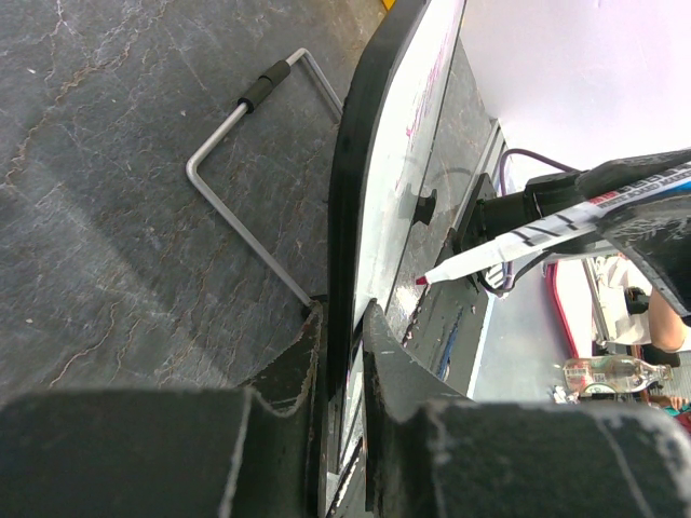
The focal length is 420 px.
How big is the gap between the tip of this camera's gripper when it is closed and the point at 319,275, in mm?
123

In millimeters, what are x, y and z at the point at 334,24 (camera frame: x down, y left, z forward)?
(-193, 15, 344)

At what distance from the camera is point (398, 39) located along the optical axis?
3.25 inches

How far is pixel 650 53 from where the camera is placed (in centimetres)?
61.1

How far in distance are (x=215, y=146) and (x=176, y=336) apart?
0.099m

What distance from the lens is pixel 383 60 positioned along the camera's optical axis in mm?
81

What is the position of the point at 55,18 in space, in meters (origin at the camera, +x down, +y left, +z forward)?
(-0.095, 0.117, 0.166)

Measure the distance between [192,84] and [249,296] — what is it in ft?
0.369

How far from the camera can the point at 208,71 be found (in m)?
0.225

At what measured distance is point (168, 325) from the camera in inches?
7.16

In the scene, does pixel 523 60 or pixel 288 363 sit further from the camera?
pixel 523 60

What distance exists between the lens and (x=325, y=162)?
298 millimetres

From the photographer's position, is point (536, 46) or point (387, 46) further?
point (536, 46)

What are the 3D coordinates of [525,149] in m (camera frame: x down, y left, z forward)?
(-0.202, -0.316, 0.770)

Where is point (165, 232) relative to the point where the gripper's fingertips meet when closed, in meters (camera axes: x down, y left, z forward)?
(-0.032, 0.081, 0.039)

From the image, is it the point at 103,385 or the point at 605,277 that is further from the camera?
the point at 605,277

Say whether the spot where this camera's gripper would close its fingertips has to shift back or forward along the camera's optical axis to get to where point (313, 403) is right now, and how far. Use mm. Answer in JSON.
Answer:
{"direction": "back", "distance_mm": 69}

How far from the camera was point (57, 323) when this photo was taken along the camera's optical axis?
0.485 ft

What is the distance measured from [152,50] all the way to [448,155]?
379 millimetres

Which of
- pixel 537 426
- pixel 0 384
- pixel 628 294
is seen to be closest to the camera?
pixel 537 426

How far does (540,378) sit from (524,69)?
0.497 metres

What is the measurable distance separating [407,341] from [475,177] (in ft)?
1.075

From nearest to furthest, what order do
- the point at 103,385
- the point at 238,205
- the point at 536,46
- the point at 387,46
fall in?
the point at 387,46, the point at 103,385, the point at 238,205, the point at 536,46

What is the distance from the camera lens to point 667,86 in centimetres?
63.0

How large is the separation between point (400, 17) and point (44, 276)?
5.66 inches

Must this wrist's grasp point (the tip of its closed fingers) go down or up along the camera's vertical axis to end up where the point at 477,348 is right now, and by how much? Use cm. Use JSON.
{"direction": "down", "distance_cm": 7.8}

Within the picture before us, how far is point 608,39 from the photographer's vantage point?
0.619m
